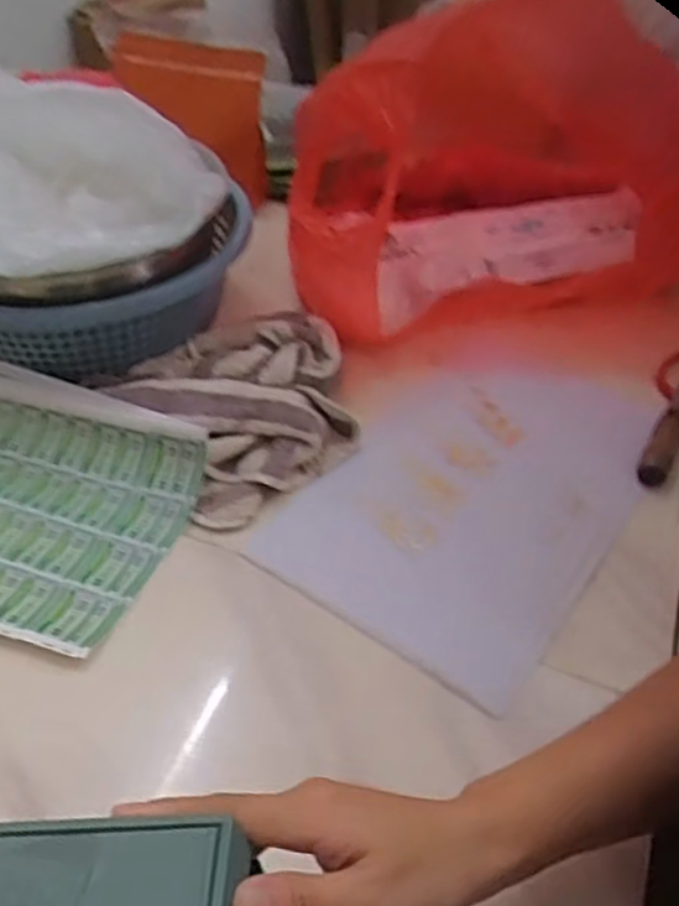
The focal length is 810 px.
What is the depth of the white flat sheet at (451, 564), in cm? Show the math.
Opposite edges: (587, 379), (407, 660)
Physical size ≈ 26.7 cm
Apparent size = sqrt((587 - 407)^2 + (660 - 379)^2) = 334 px
Distance from the camera = focal length * physical size / apparent size = 810 * 26.7 / 334 = 64.8 cm
